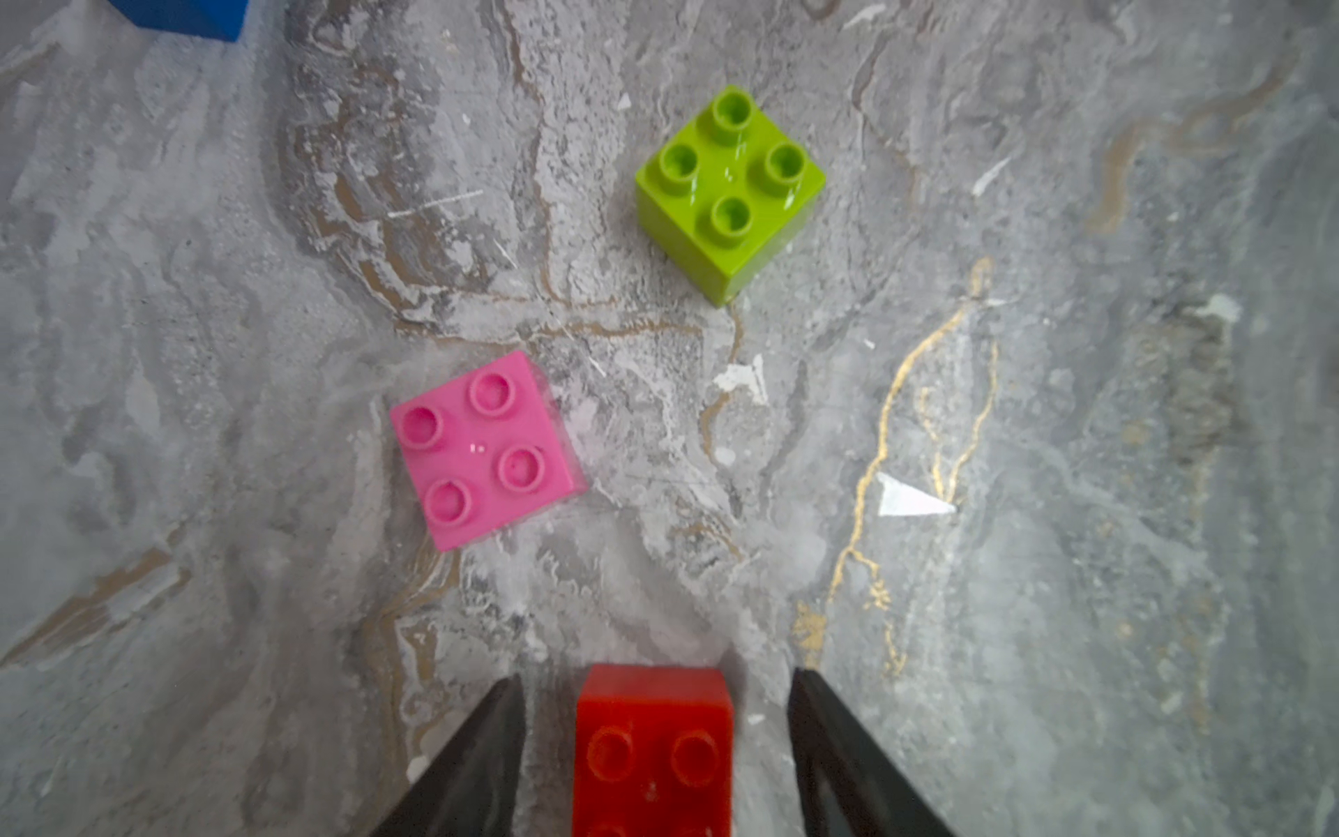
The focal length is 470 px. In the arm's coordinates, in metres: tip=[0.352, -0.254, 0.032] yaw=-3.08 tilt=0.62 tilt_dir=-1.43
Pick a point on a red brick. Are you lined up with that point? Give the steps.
Red brick: pixel (652, 745)
Spot straight below the gripper: (658, 694)
Offset right in the image ≈ -0.001 m
Offset up in the image ≈ -0.007 m
Image right, in the arm's axes = (cos(yaw), sin(yaw)) = (cos(-3.08), sin(-3.08)) = (-0.998, -0.062)
Image up, in the arm's axes = (-sin(yaw), cos(yaw)) = (0.062, -0.998)
Move = offset right × image right + offset up × image up = -0.001 × (-0.998, -0.062) + (-0.007) × (0.062, -0.998) = (0.001, 0.007) m
Target = tip + move = (0.352, -0.254) + (0.001, 0.007) = (0.353, -0.247) m
Distance to move = √(0.001² + 0.007²) = 0.007 m
Lined up (within 0.02 m)? 0.007 < 0.02, so yes
